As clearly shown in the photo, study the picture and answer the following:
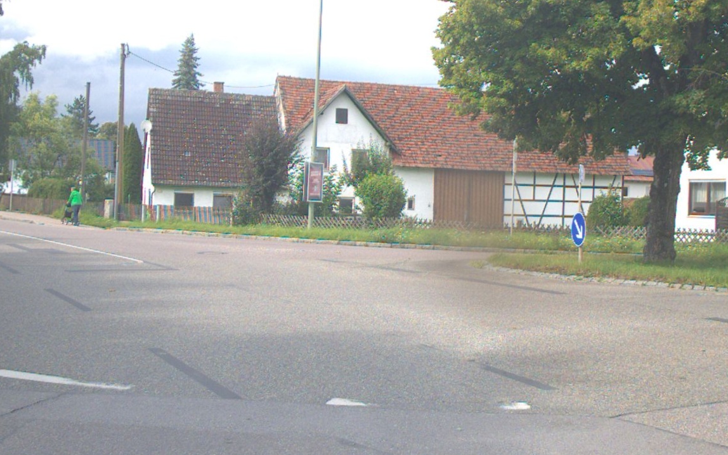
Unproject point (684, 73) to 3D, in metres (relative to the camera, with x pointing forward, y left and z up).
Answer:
(20.25, -6.37, 2.92)

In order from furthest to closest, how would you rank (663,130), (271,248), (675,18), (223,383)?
(271,248), (663,130), (675,18), (223,383)

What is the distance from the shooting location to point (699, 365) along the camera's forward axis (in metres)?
9.15

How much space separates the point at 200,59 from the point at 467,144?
25.5 m

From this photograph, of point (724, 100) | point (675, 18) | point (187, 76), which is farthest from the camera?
point (187, 76)

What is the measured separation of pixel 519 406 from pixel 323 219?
105 feet

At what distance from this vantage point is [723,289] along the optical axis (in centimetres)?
1667

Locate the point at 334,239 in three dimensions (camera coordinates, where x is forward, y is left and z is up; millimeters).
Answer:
(31520, 914, -349)

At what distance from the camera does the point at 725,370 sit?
29.4 ft

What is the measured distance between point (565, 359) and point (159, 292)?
728 cm

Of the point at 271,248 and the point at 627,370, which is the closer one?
the point at 627,370

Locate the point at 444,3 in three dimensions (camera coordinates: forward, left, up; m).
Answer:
(20.41, -1.63, 4.29)

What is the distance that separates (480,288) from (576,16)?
18.6 ft

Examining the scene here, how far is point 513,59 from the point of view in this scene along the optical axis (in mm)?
19279

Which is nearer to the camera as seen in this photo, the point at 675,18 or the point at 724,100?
the point at 675,18

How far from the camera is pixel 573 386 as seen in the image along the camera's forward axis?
806 centimetres

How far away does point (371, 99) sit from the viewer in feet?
198

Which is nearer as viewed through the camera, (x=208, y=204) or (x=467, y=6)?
(x=467, y=6)

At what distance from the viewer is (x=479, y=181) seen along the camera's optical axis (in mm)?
59303

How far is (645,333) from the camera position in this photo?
11.2 m

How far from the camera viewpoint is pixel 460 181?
2322 inches

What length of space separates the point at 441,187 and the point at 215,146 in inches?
512

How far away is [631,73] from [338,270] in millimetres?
7104
